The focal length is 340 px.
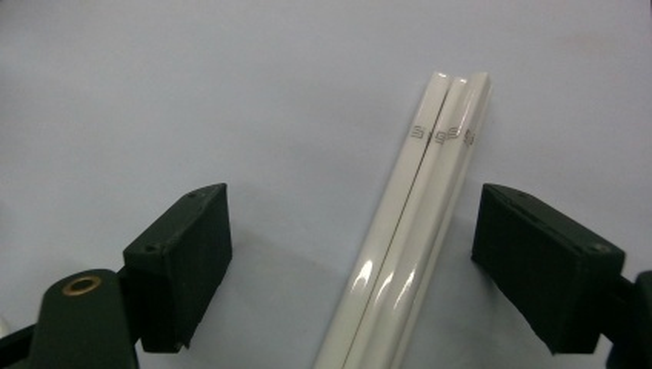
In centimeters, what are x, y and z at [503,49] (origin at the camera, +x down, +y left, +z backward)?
(-5.9, -7.8, -14.6)

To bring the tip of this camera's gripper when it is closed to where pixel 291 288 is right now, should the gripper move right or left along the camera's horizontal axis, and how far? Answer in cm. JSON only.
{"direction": "left", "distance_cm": 1.9}

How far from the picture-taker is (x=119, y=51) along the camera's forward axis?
0.14 m

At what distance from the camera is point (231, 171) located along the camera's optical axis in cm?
11.6

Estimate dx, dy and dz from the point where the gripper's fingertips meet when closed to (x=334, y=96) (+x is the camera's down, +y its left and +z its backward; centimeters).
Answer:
(-4.1, 0.5, -2.0)

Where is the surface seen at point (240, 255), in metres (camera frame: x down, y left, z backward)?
(0.022, 0.026, -0.102)

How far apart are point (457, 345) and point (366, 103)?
8.8 centimetres

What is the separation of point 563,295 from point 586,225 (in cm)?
6.2

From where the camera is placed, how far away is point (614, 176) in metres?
0.12

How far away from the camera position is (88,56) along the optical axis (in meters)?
0.14

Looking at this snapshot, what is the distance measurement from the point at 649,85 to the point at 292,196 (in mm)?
152

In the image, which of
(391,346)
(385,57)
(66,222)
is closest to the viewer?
(391,346)

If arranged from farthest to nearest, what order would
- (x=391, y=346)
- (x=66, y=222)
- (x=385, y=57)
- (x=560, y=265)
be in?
(x=385, y=57) → (x=66, y=222) → (x=391, y=346) → (x=560, y=265)

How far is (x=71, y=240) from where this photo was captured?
10.5 centimetres

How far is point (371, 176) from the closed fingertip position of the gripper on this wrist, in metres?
0.01

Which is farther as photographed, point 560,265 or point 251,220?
point 251,220

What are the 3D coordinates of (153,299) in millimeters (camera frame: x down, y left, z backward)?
(21, 32, -61)

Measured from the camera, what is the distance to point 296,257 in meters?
0.10

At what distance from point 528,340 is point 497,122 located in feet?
0.25

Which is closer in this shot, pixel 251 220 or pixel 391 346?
pixel 391 346

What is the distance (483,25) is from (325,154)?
102 millimetres

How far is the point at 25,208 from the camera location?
11.0cm

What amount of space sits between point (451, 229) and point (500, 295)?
2.3cm

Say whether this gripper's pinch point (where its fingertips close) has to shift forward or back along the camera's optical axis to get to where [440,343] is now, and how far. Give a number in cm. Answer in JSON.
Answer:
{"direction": "back", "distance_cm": 2.1}

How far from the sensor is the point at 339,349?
0.279 feet

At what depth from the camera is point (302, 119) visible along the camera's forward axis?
12.7 centimetres

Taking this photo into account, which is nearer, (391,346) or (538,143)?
(391,346)
